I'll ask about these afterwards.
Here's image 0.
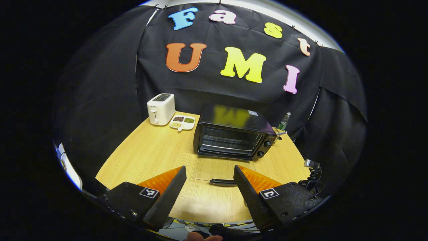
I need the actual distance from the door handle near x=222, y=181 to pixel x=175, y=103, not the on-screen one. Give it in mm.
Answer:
703 mm.
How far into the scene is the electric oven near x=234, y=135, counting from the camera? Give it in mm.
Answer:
514 mm.
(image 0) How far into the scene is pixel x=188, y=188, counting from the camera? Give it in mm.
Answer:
297 mm.
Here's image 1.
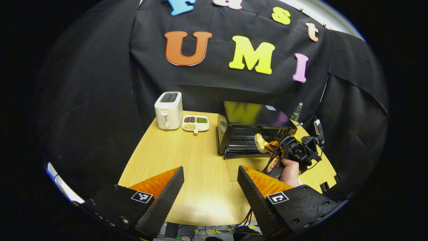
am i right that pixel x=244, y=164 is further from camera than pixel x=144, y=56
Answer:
Nope.
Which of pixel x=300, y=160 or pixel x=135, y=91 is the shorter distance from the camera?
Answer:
Pixel x=300, y=160.
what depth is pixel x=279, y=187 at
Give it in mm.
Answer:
85 mm.
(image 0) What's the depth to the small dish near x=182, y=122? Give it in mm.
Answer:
620 mm.
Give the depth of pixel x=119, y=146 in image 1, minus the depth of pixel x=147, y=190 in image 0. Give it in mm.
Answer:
554 mm.
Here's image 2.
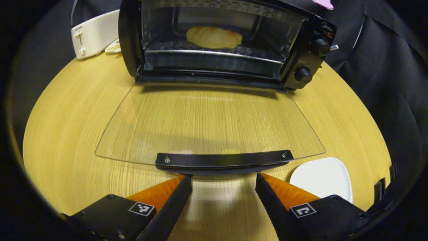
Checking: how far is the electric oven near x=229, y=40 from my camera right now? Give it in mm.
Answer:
191 mm.
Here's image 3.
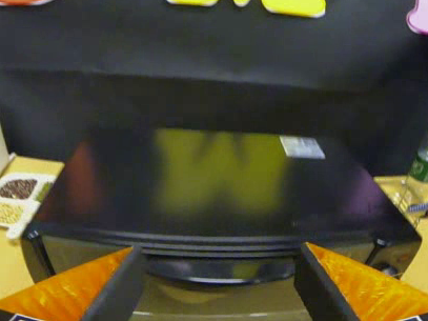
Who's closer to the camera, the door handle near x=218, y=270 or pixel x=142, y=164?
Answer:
The door handle near x=218, y=270.
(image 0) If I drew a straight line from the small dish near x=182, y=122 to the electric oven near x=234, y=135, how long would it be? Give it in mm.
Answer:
314 mm.
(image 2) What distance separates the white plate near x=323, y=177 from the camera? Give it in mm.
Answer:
144 mm.
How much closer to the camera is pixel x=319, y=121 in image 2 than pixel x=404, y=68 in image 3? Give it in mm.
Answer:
456 mm.
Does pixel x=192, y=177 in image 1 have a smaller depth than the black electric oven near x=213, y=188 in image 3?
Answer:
Nope.
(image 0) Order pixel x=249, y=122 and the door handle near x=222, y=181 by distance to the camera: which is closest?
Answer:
The door handle near x=222, y=181.
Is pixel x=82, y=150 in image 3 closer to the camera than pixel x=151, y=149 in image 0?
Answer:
Yep.
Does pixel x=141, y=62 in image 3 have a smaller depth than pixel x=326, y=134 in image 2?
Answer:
Nope.
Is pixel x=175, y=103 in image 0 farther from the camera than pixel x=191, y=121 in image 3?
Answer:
Yep.
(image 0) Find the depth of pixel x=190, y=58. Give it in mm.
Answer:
624 mm.
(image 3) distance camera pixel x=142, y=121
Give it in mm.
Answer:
666 mm.
